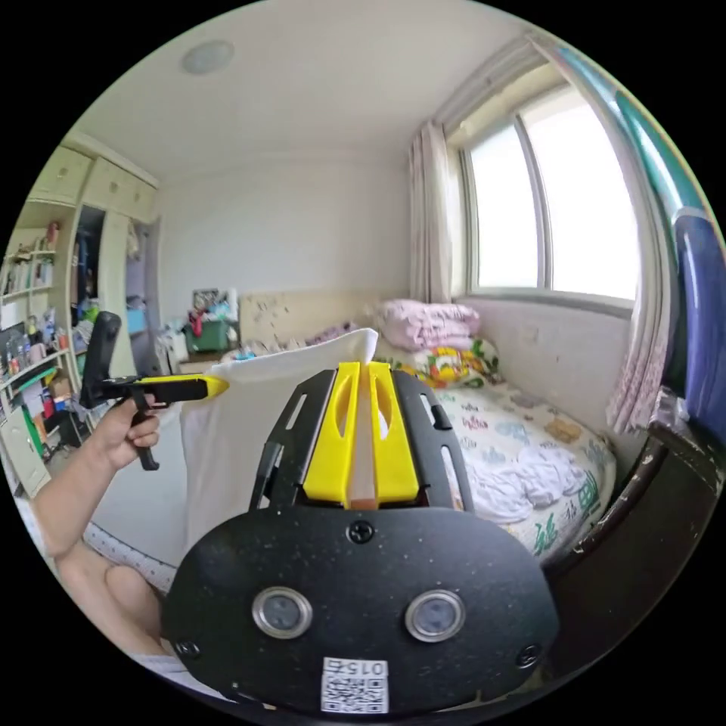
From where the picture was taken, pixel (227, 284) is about 2.05 meters away.
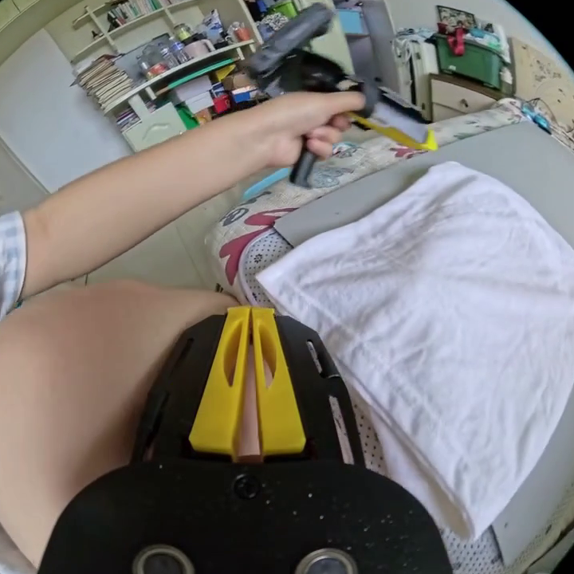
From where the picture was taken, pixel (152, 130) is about 1.21 meters away.
